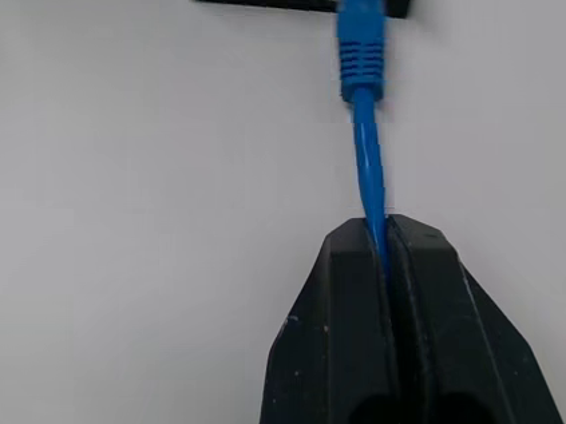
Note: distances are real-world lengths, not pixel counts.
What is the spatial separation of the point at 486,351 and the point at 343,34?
74mm

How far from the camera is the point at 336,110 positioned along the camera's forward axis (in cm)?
12.2

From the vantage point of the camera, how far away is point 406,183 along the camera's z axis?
11.4 cm

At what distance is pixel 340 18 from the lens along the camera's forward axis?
11.6cm

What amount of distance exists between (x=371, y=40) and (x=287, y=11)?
0.03m

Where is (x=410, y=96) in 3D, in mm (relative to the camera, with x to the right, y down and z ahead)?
(31, -28, 125)

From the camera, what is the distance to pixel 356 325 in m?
0.07

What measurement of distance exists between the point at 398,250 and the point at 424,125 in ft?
0.17

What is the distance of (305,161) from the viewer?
0.12m

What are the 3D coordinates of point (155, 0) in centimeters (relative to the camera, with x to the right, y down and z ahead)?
(-3.3, -5.5, 13.6)

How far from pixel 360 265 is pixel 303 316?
1.1 centimetres

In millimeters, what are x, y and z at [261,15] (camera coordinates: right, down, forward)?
(-5, -51, 135)

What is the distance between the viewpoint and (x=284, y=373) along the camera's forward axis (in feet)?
0.21

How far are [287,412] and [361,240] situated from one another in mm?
31

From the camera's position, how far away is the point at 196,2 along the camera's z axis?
0.443 feet

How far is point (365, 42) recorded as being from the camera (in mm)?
112

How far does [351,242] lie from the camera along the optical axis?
3.18 inches
